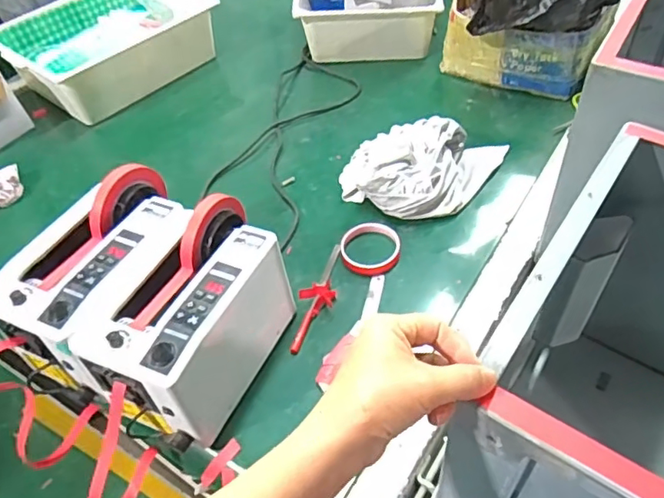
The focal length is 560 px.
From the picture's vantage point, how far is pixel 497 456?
343mm

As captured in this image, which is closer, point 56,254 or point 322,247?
point 56,254

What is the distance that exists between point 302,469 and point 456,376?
0.305 feet

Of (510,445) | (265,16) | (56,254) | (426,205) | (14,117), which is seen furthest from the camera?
(265,16)

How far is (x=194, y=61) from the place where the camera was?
1.166 meters

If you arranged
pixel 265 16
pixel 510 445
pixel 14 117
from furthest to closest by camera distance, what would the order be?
pixel 265 16 > pixel 14 117 > pixel 510 445

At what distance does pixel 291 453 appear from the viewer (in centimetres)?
28.2

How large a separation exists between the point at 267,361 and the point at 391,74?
0.690 m

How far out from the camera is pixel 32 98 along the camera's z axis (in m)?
1.210

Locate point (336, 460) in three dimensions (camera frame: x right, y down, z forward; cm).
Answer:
(0.3, 10.5, 27.9)

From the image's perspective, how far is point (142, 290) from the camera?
2.074ft

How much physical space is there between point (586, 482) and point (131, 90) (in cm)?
105.6

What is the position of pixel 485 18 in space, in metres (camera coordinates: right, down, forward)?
(0.255, -0.383, 0.918)

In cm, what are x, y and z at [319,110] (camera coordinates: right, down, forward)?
(-2.2, -25.7, 104.4)

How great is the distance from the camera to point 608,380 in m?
0.642

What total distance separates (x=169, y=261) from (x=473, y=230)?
0.422 metres

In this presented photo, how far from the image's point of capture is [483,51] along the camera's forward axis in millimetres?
1000

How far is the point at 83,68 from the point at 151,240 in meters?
0.535

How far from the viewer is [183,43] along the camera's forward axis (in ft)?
3.700

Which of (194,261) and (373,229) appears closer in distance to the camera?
(194,261)

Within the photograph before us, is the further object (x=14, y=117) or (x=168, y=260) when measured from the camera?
(x=14, y=117)

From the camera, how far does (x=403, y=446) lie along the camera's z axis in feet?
2.020

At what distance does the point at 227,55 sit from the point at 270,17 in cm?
28.9
